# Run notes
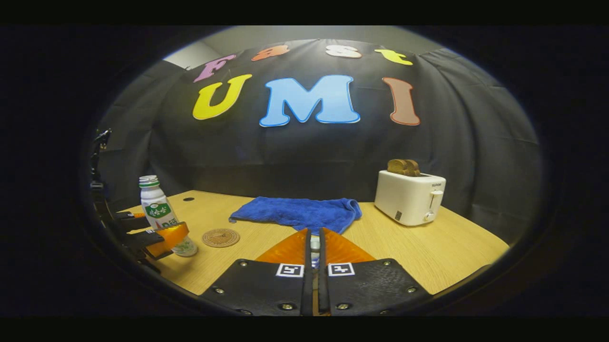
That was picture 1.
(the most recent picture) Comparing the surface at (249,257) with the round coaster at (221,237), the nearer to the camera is the surface at (249,257).
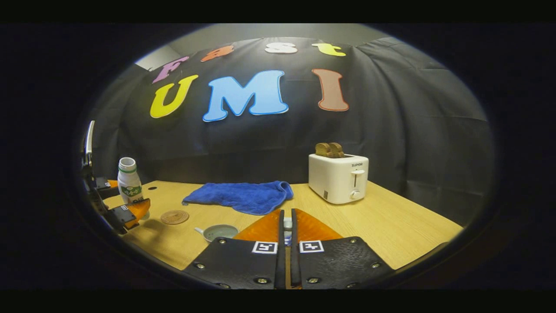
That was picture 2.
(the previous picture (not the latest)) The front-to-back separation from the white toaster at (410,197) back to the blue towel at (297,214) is one hundred fifty-four millimetres.
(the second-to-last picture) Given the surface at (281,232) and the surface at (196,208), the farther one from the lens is the surface at (196,208).
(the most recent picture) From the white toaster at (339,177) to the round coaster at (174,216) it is four hundred sixty-one millimetres.
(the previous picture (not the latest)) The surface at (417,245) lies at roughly two hundred thirty-three millimetres from the camera.
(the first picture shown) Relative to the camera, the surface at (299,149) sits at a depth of five hundred sixty-three millimetres.
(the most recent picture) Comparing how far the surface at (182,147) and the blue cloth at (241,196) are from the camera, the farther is the surface at (182,147).
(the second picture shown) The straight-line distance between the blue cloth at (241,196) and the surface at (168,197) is three hundred thirty-one millimetres.
